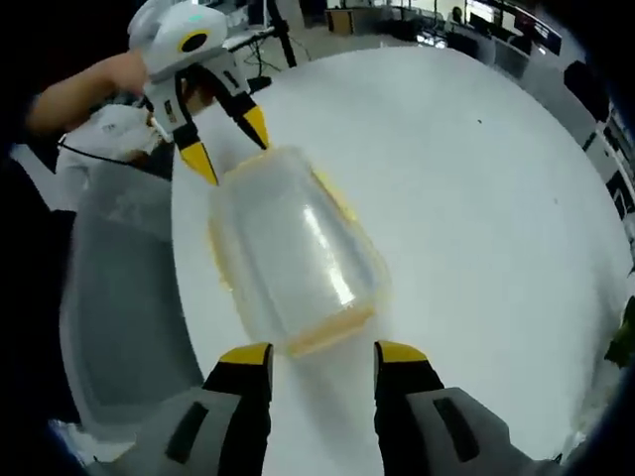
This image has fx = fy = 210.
Operator: depth from camera for point [223, 268]
I need it in inches.
Robot: 9.5 inches
Operator: am i right that point [446, 280] is further from camera than point [392, 231]
Return a boolean.
Robot: false
Operator: Could you work out the distance between point [362, 395] and point [314, 112]? I need it in inches.
Robot: 16.7 inches
Operator: Say which is nearer to the lens: point [314, 112] or point [333, 417].
Robot: point [333, 417]
Operator: How far is point [282, 287] from where the picture was taken? I need it in inches.
Robot: 8.6 inches
Operator: how far away is point [362, 395] from the camera in this shot
I need it in inches.
Robot: 6.4 inches
